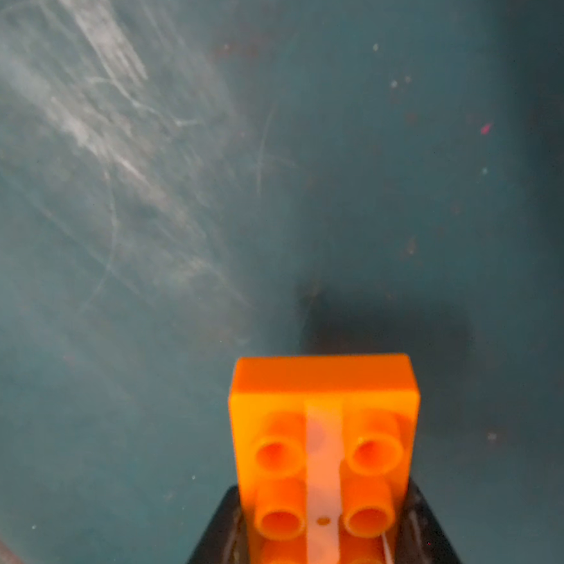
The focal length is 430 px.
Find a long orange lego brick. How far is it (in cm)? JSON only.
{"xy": [320, 414], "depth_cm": 7.5}
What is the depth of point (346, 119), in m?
0.087
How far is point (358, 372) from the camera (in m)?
0.077
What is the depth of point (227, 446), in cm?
11.9
